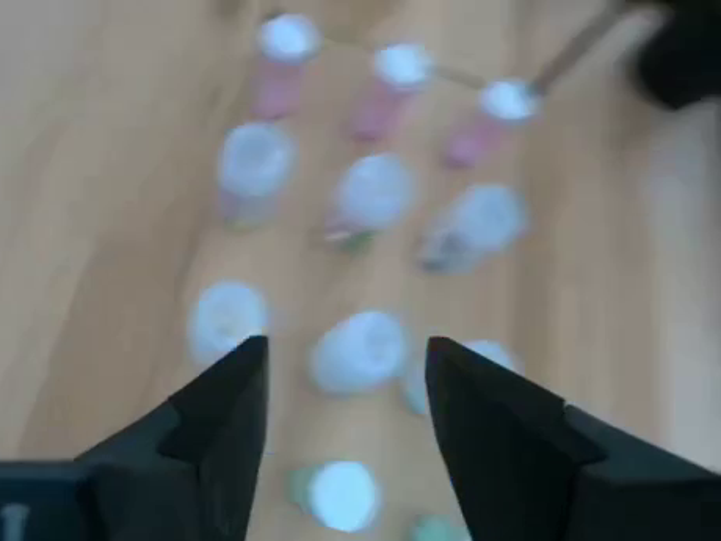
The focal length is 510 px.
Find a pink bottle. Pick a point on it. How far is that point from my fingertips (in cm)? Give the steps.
Where the fingertips would meet: at (345, 371), depth ≈ 10.9 cm
Pink bottle: at (402, 68), depth ≈ 28.3 cm
Ahead = object depth − fingertip depth = 28.3 − 10.9 = 17.4 cm
Right of the fingertips ≈ 4.9 cm
Down from the fingertips ≈ -13.8 cm
Distance = √(ahead² + right² + down²) = √(17.4² + 4.9² + (-13.8)²) = 22.7 cm
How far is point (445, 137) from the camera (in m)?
0.35
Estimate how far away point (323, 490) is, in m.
0.20
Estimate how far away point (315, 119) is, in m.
0.33
